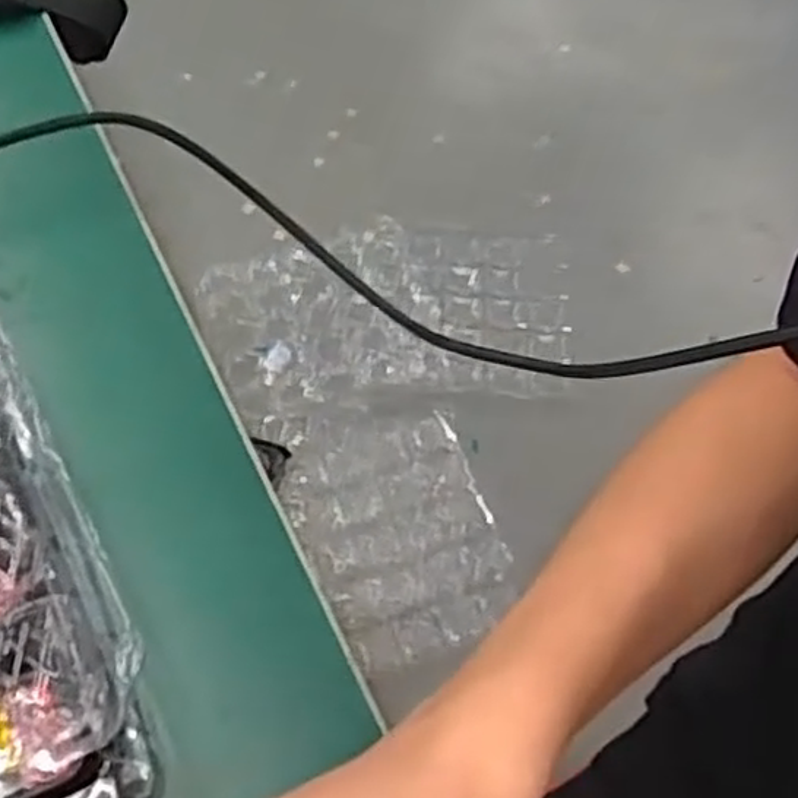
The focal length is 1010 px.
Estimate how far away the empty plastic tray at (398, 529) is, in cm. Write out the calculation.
Endpoints: (343, 414), (453, 651)
True span: about 29.5 cm
Apparent span = sqrt((453 - 343)^2 + (651 - 414)^2) = 261 px
Distance from the camera = focal length * true span / apparent span = 1010 * 29.5 / 261 = 114.2 cm
